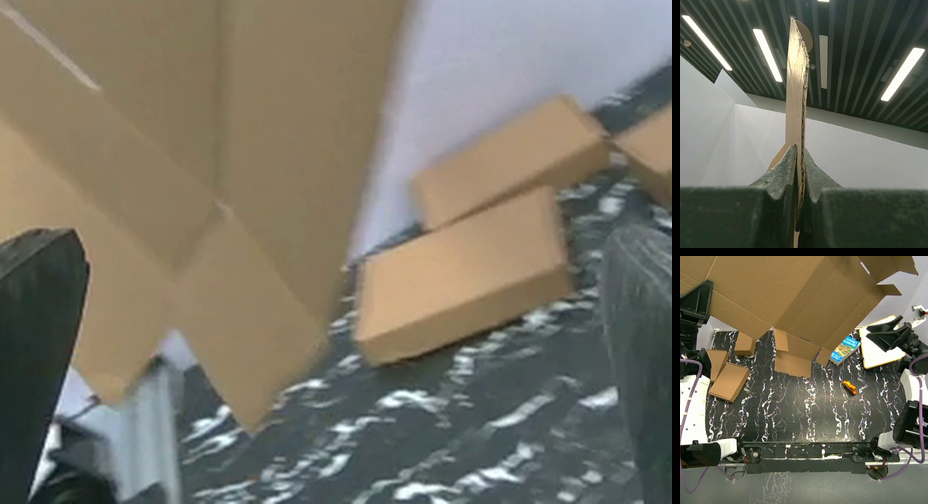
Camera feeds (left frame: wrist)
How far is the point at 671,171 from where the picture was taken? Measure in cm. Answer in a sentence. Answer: From the lens, the point at 671,171 is about 76.9 centimetres away.
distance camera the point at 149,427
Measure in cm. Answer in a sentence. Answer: Measured from the camera, the point at 149,427 is 99.3 centimetres away.
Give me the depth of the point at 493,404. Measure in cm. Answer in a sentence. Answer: The distance from the camera to the point at 493,404 is 74.8 centimetres.
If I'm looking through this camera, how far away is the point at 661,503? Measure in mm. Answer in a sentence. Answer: The distance from the camera to the point at 661,503 is 114 millimetres.
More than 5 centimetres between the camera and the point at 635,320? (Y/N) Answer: Y
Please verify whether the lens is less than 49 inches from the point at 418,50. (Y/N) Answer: Y
